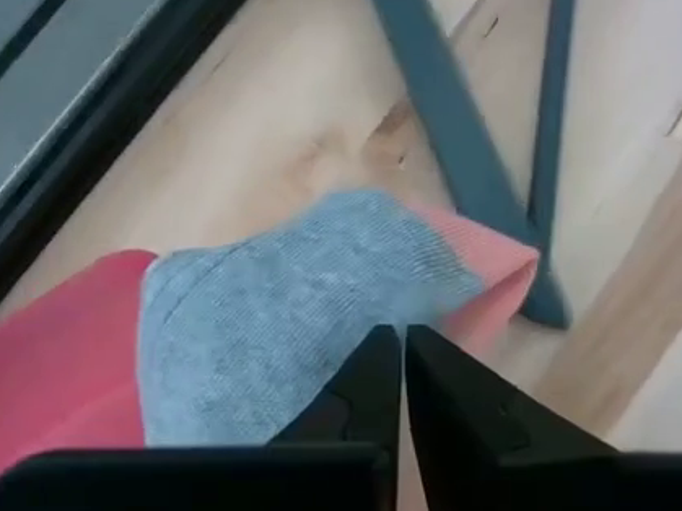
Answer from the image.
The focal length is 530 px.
[request] How far is the point at <489, 179> from me, looking through this camera? Write numbers in words.
[reply] Eighteen centimetres
[request] Compare the depth of the point at <603, 379> and the point at <422, 108>; which is closer to the camera?
[reply] The point at <603, 379>
[request] how much farther is the point at <536, 384> compared to the point at <407, 327>
Write numbers in words.
[reply] Six centimetres
[request] Looking at this photo, would you say the point at <197, 314> is nearer to the camera than the point at <591, 379>? (Y/N)
[reply] Y
[request] Compute the norm of the vector from the point at <591, 379> to the point at <197, 314>. Write numbers in words.
[reply] Thirteen centimetres
[request] Calculate the distance from the point at <536, 384> to the point at <422, 108>. Write numbers in words.
[reply] Eleven centimetres
